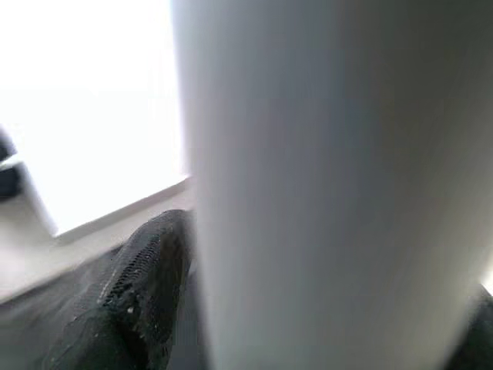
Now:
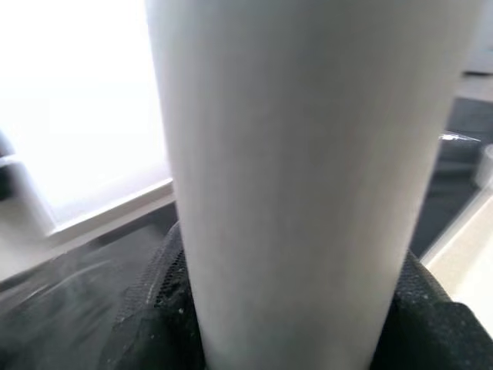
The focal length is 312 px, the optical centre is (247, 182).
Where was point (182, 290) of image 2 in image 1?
on the gripper
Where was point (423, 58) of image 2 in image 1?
out of view
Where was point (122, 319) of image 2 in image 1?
on the gripper
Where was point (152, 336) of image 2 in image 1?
on the gripper
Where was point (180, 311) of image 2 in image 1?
on the gripper
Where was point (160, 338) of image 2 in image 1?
on the gripper
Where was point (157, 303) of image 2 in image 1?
on the gripper
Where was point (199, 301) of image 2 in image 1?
out of view
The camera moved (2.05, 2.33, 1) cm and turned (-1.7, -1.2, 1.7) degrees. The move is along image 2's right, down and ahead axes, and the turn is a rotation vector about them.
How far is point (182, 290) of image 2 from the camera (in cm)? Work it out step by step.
Same point in image 1: it moves with the camera, so can't triangulate
Depth by eye ≈ 6.1 cm
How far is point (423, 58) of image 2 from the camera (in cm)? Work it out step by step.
Same point in image 1: out of view, so can't triangulate
Depth by eye ≈ 4.2 cm
